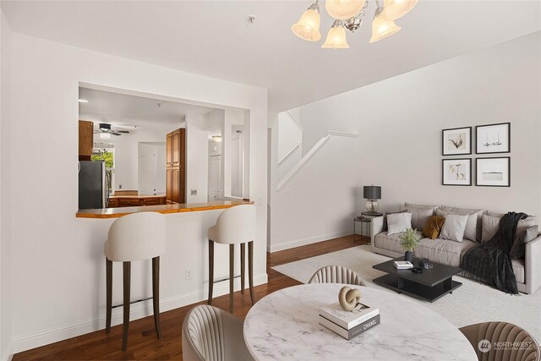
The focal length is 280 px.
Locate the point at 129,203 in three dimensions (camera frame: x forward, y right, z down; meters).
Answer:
(5.71, -2.88, 0.47)

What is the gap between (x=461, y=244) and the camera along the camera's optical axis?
160 inches

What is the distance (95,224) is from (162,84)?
4.99ft

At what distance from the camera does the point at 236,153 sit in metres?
6.54

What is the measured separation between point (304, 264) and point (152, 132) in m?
5.04

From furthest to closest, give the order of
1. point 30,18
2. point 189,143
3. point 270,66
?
point 189,143
point 270,66
point 30,18

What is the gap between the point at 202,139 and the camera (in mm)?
5051

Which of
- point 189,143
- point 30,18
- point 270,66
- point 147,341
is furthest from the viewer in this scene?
point 189,143

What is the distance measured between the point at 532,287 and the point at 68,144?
17.0 feet

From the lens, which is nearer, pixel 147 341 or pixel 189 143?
pixel 147 341

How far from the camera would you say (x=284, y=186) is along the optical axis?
5359 millimetres

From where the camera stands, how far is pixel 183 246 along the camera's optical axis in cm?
309

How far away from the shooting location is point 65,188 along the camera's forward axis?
2.45 metres

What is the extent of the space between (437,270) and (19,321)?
427 cm

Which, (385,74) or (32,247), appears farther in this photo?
(385,74)

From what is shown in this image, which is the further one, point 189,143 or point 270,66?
point 189,143

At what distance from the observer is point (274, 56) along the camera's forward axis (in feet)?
8.61

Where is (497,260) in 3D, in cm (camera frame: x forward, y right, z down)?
(350, 285, 101)

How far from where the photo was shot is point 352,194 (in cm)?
658

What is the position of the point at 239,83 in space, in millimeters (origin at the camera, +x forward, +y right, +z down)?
(3406, -376, -1185)

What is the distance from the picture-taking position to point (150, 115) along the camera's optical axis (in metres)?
5.02

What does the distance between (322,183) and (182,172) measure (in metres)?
2.88

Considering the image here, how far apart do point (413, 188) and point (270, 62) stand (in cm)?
413
